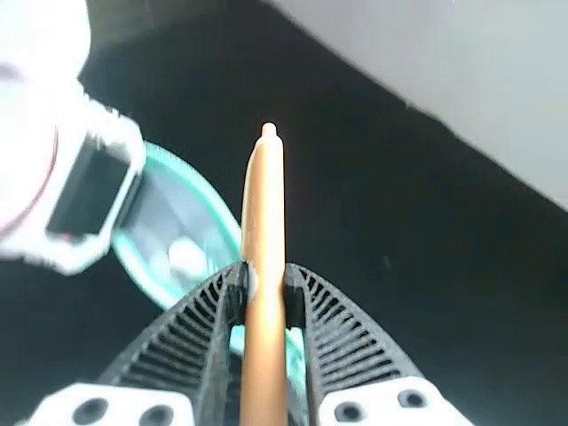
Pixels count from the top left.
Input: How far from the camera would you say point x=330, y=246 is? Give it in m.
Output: 0.452 m
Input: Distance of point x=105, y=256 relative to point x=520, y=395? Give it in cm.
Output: 42.2 cm
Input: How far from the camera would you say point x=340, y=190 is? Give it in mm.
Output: 504 mm
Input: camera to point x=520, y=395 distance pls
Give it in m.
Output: 0.360 m
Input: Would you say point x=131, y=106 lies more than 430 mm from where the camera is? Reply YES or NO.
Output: YES
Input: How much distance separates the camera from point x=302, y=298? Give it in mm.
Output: 118 mm
